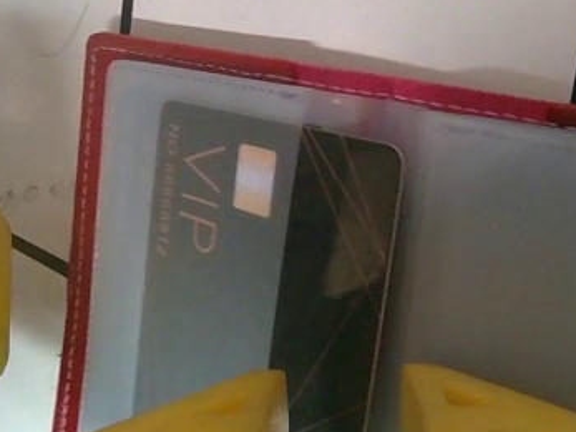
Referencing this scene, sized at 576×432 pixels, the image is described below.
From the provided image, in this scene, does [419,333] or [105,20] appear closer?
[419,333]

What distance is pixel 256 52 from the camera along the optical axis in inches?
4.69

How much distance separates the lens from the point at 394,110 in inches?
3.85

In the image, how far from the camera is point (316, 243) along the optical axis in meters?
0.109

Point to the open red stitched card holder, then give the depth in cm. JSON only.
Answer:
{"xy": [495, 110], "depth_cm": 8.9}

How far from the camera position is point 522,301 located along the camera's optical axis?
0.088 m

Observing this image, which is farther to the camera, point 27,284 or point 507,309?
point 27,284

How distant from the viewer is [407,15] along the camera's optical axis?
0.323ft

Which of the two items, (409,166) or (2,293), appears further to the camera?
(2,293)

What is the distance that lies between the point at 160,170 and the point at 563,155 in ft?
0.259

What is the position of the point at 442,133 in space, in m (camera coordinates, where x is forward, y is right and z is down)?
(0.093, 0.022, -0.012)

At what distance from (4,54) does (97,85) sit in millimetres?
50

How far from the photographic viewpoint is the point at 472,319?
0.304 feet

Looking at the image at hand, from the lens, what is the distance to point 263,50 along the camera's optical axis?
118 millimetres

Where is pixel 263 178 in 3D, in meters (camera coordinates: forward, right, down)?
(0.115, -0.004, -0.007)

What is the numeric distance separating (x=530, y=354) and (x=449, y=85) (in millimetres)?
39

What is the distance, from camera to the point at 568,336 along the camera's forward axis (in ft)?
0.278

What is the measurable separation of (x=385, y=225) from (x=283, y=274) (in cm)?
2.3
